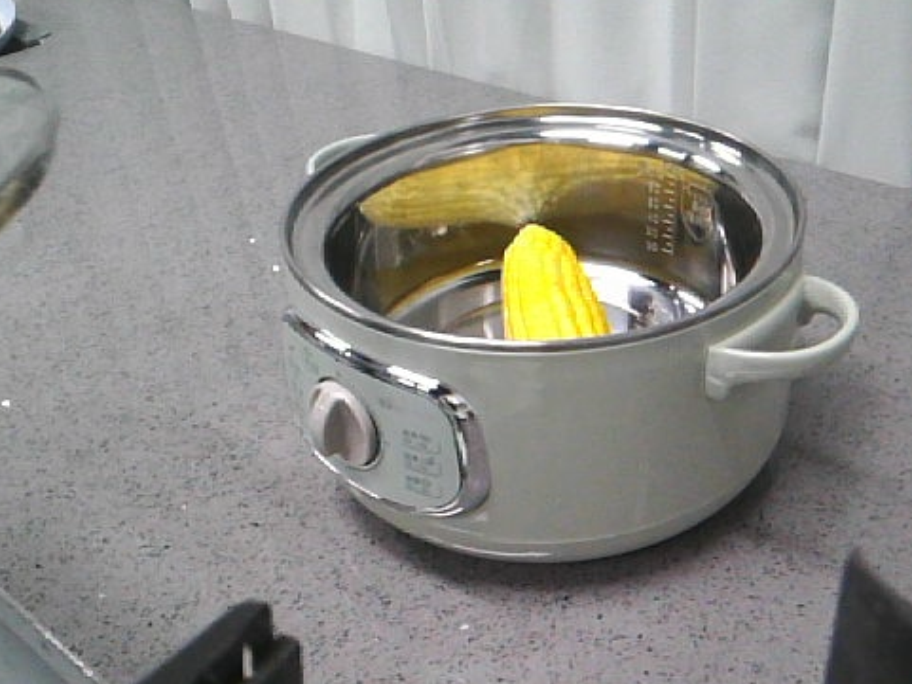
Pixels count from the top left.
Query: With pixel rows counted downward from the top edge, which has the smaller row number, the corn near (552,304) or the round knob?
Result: The corn.
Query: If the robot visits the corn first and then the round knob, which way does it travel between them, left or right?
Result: Left.
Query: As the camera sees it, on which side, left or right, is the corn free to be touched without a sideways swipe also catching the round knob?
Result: Right.
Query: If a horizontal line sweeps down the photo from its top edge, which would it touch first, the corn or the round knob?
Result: The corn.
